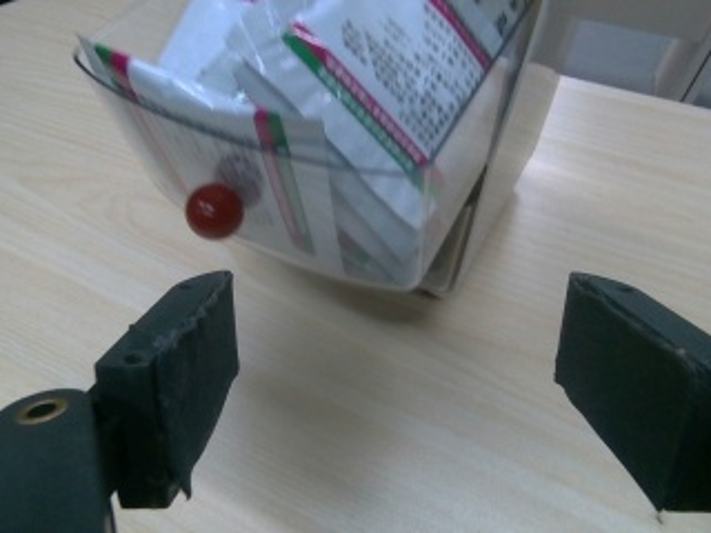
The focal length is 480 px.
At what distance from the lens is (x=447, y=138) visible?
0.455ft

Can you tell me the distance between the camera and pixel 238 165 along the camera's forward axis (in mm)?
131

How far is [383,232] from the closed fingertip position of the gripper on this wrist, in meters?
0.033

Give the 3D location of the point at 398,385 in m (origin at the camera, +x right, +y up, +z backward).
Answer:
(0.021, -0.059, -0.240)

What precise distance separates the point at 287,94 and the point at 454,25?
5.8 cm

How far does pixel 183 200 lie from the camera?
0.549 feet

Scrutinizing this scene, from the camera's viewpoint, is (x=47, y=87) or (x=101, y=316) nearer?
(x=101, y=316)

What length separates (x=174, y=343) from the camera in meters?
0.071

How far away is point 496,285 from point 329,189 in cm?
18.4

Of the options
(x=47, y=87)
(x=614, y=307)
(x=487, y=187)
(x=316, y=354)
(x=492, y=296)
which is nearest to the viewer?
(x=614, y=307)

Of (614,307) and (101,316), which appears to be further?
(101,316)

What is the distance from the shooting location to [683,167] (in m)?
0.371

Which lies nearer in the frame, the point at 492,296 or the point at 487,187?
the point at 487,187

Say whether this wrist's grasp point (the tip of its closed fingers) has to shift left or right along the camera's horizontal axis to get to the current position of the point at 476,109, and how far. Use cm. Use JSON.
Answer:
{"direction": "right", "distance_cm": 3.0}

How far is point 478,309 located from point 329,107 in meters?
0.180

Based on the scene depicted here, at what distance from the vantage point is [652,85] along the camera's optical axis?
172.8 cm

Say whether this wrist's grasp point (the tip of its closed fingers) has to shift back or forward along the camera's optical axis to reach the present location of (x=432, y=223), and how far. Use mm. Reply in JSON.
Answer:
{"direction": "forward", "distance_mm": 35}

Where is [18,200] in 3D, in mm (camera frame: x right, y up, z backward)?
(-228, 44, -322)

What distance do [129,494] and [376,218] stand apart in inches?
3.53

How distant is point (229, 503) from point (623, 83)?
2003 millimetres

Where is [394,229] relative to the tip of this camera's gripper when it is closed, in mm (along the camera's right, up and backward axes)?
(3, 19, -26)

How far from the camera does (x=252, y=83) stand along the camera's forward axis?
12.3 cm

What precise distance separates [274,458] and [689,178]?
0.358 meters

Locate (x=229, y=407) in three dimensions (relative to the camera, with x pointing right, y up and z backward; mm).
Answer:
(-60, -67, -229)

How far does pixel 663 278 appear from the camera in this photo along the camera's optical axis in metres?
0.293

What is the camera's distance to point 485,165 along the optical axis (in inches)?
7.40

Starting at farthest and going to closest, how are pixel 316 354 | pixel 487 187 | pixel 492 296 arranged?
pixel 492 296, pixel 316 354, pixel 487 187
